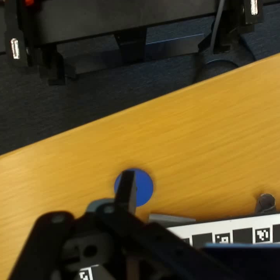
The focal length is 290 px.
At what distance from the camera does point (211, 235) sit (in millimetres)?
272

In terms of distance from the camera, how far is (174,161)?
282 mm

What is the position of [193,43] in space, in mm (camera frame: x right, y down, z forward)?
(225, -400, 1176)

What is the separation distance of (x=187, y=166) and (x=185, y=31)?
103.5cm

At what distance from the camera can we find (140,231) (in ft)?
0.307

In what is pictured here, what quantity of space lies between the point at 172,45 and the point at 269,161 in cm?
98.7

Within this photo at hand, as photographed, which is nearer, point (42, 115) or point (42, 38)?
point (42, 38)

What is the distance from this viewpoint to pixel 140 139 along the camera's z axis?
0.912ft

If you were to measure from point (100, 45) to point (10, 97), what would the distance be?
1.485 feet

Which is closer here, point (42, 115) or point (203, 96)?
point (203, 96)

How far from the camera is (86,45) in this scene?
1220 mm

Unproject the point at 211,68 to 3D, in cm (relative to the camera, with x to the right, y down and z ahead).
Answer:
(31.3, -31.2, 123.1)

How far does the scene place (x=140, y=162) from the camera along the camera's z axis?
28.2 cm

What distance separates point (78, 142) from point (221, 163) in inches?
5.60

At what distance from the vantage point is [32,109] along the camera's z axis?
4.202ft

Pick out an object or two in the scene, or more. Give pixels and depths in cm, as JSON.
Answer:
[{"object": "blue disc", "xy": [144, 190], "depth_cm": 27.2}]

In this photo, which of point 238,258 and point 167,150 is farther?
point 167,150

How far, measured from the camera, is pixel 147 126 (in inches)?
10.89
